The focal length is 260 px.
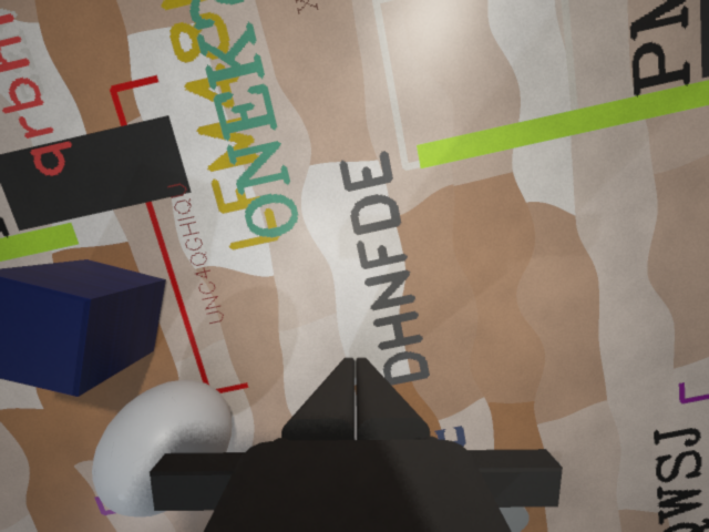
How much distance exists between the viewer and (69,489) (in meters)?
0.118

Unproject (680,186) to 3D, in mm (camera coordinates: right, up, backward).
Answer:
(128, 31, -101)

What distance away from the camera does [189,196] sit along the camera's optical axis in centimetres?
10.0

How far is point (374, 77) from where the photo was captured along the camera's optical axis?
0.095 metres

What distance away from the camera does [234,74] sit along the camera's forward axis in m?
0.094

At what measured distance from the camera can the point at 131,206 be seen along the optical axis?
10.1 cm

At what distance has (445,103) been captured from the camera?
96mm

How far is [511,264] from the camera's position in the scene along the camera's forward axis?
0.105m

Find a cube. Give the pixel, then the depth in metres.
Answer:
(75, 323), 0.074 metres

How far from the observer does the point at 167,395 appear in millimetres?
87

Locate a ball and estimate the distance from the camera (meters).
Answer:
(153,436), 0.077 meters
